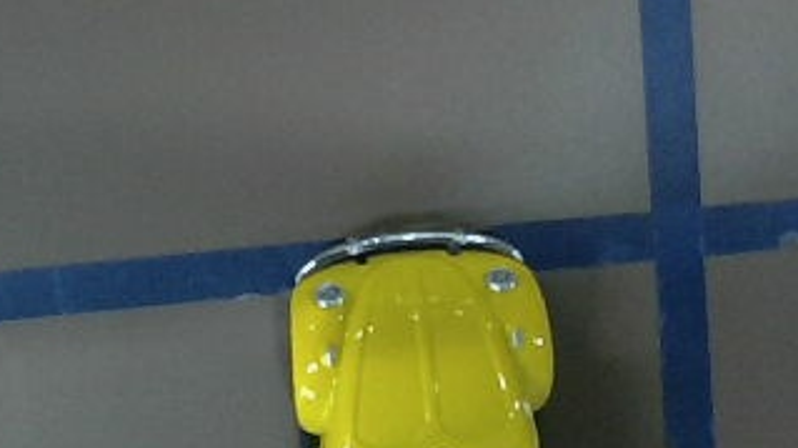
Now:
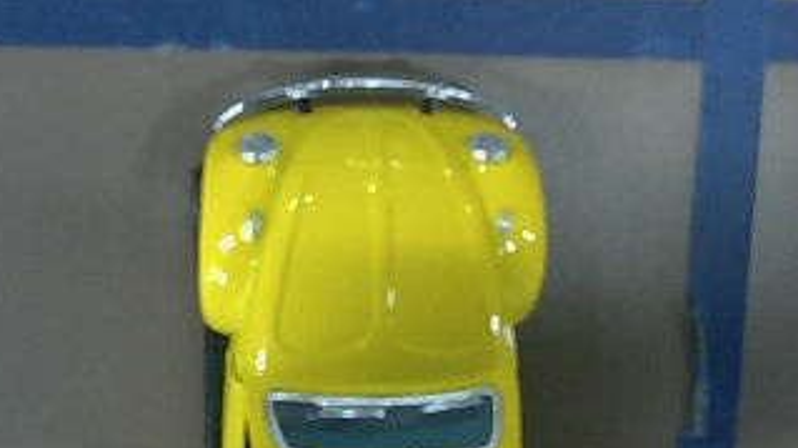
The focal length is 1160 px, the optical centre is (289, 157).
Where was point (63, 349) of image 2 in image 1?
out of view
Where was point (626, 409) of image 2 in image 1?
out of view
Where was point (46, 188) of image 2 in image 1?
[167, 409]
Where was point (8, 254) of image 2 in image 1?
out of view
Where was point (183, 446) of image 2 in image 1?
out of view
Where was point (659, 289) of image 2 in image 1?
[643, 437]
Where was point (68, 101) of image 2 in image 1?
[178, 343]
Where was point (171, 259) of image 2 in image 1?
out of view
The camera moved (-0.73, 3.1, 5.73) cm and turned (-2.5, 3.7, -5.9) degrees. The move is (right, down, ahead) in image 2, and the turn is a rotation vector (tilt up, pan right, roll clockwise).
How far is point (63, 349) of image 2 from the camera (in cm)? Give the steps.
In image 1: out of view, so can't triangulate
Estimated depth ≈ 17.2 cm
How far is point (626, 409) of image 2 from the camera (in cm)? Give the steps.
In image 1: out of view, so can't triangulate
Estimated depth ≈ 18.1 cm
